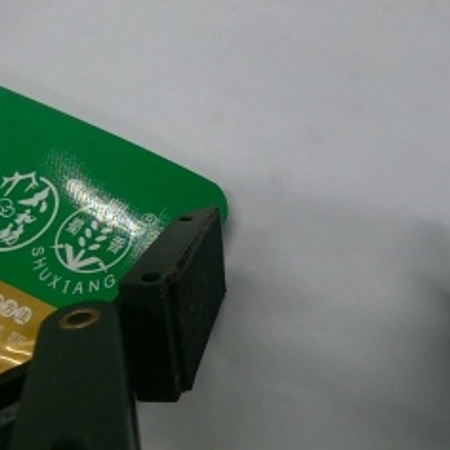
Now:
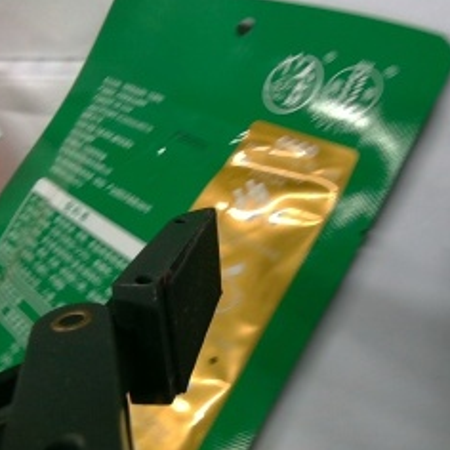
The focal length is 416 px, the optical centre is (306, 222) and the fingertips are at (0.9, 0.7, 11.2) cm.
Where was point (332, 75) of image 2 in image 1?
[72, 210]
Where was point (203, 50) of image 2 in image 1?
out of view
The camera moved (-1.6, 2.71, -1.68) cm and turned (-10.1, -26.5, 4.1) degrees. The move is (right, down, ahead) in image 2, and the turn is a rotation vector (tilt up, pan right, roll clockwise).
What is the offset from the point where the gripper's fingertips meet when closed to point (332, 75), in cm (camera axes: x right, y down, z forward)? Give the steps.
In image 1: (72, 210)
Lens distortion: small
With the camera's turn undone = (72, 210) rotated by (10.1, 26.5, -4.1) degrees = (281, 149)
Parallax in y = 149 − 75 = 74 px
Pixels from centre = 149 − 222 = -73 px
Depth = (focal length × move down − pixels from centre × move ahead) ÷ parallax = (416 × 2.71 − (-73) × (-1.68)) ÷ 74 = (1127.36 − 122.64) ÷ 74 = 1004.72 ÷ 74 = 13.6 cm
Right of the camera = (x − centre x) × depth ÷ focal length = (332 − 306) × 13.6 ÷ 416 = 0.8 cm
Down from the camera = (y − centre y) × depth ÷ focal length = (75 − 222) × 13.6 ÷ 416 = -4.8 cm
From the fingertips = (right, down, depth) − fingertips = (0.8, -4.8, 13.6) − (0.9, 0.7, 11.2) = (-0.1, -5.5, 2.4) cm
Between the fingers? no
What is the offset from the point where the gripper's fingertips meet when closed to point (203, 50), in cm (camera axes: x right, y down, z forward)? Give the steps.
In image 1: out of view, so can't triangulate
Depth by eye ≈ 16.2 cm
Right of the camera = (x − centre x) × depth ÷ focal length = (203 − 306) × 16.2 ÷ 416 = -4.0 cm
Down from the camera = (y − centre y) × depth ÷ focal length = (50 − 222) × 16.2 ÷ 416 = -6.7 cm
From the fingertips = (right, down, depth) − fingertips = (-4.0, -6.7, 16.2) − (0.9, 0.7, 11.2) = (-4.9, -7.4, 5.0) cm
Between the fingers? no
